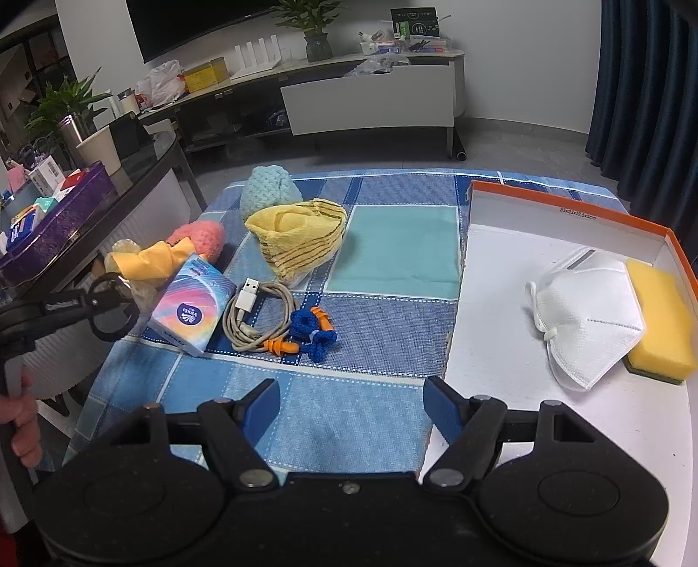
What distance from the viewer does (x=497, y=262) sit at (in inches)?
10.62

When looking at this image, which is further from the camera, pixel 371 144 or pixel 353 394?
pixel 371 144

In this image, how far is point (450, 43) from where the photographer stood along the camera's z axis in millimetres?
976

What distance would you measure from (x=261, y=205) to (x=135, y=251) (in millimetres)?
128

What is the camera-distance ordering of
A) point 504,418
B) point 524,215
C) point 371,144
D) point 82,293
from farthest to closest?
point 371,144 → point 524,215 → point 82,293 → point 504,418

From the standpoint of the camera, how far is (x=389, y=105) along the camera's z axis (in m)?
0.98

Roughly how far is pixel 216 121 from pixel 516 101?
1463 millimetres

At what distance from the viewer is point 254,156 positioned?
57.71 inches

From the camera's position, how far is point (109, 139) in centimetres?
49.5

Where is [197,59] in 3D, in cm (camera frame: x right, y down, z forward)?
(-82.9, -132.5, 122.0)

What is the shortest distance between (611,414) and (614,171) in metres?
1.44

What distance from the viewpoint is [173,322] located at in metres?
0.23

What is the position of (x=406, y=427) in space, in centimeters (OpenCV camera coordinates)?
(3.5, 7.7, 19.7)

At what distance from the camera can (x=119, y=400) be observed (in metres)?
0.23

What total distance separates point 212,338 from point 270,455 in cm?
12.2

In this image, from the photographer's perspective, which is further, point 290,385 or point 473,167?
point 473,167

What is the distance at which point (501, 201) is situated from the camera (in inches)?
10.99

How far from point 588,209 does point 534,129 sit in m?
1.52

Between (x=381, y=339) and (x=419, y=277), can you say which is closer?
(x=381, y=339)

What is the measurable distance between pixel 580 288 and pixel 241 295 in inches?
10.56

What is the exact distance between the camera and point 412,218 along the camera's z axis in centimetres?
33.4

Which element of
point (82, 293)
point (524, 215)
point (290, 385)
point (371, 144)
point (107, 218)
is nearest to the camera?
point (82, 293)

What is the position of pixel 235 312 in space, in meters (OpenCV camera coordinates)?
(-0.100, 0.004, 0.270)
